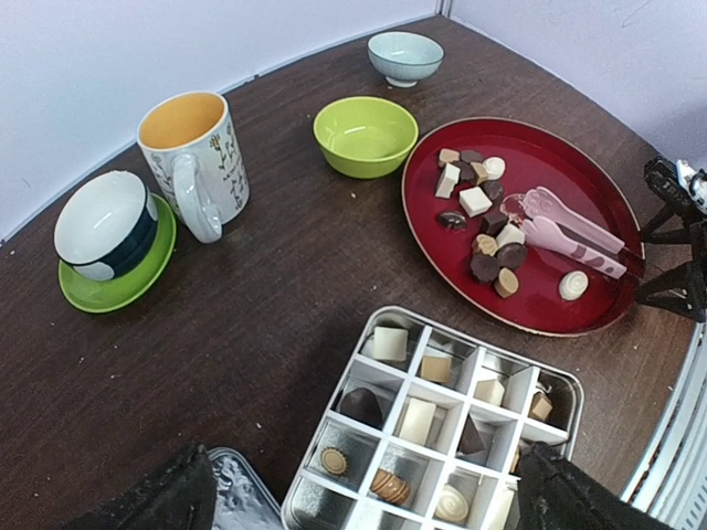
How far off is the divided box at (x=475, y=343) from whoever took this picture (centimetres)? Approximately 26.8 cm.
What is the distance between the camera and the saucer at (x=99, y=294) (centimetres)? Approximately 31.3 cm.
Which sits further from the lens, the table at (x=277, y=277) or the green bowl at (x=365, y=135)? The green bowl.
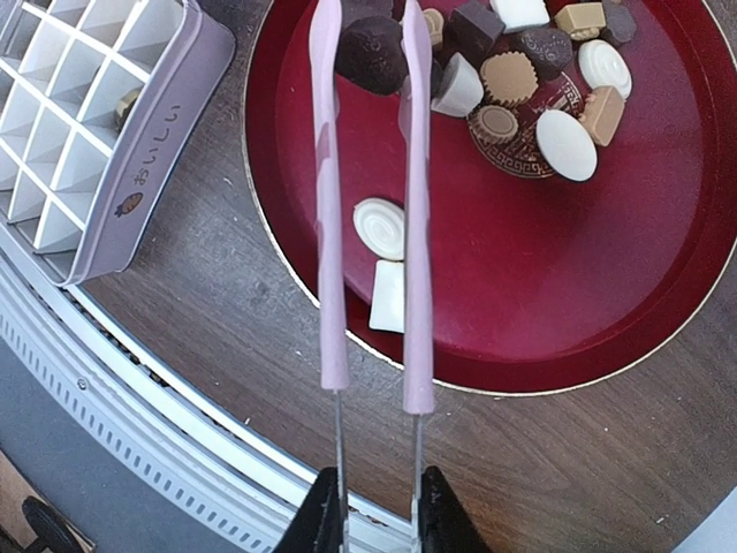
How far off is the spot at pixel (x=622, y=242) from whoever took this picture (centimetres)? Approximately 19.8 cm.
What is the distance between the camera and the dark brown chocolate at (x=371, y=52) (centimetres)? Approximately 11.7 cm.
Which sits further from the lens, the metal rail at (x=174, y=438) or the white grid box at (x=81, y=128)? The metal rail.
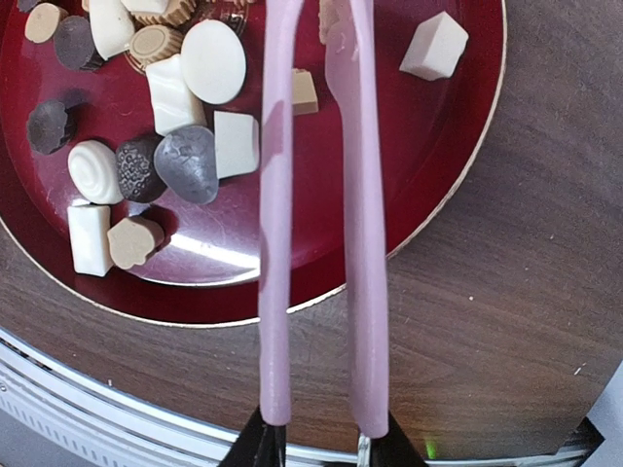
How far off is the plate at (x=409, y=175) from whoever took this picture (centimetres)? Approximately 15.1 cm.
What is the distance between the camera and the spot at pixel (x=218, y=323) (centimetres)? Approximately 14.4 cm.
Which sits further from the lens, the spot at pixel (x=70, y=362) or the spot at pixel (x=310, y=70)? The spot at pixel (x=70, y=362).
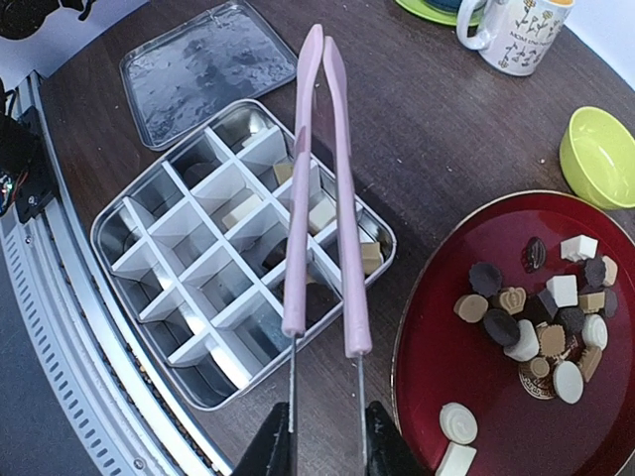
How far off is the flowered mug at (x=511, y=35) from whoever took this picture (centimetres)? Approximately 27.6 cm.
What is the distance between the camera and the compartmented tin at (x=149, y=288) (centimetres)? Approximately 27.0 cm.
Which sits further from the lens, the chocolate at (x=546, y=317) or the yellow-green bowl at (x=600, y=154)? The yellow-green bowl.
